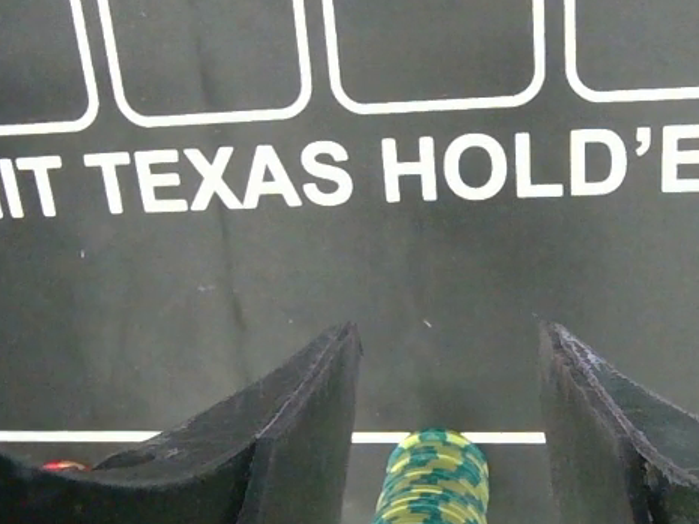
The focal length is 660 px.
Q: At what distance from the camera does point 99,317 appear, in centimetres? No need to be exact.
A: About 27 centimetres from the camera.
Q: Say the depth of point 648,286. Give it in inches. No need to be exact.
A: Looks like 9 inches.
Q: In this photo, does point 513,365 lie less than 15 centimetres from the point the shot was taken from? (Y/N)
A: N.
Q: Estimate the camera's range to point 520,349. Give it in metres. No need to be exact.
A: I'd say 0.23 metres.
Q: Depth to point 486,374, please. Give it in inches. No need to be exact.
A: It's 9 inches away.
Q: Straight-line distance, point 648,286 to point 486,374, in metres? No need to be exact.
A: About 0.07 metres apart.
